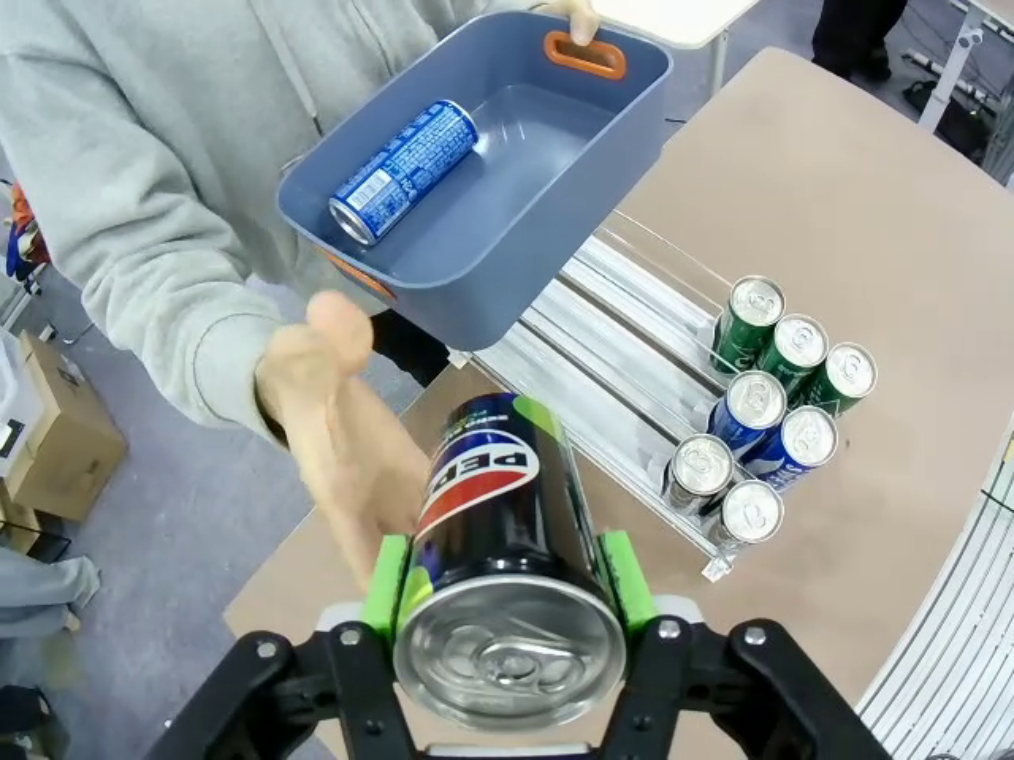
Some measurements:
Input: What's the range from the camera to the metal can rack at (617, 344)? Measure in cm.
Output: Estimated at 62.6 centimetres.
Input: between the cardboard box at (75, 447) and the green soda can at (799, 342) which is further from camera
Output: Probably the cardboard box.
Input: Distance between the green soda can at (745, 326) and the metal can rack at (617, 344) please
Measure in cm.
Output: 17.3 centimetres
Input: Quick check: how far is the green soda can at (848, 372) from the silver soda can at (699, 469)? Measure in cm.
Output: 16.0 centimetres
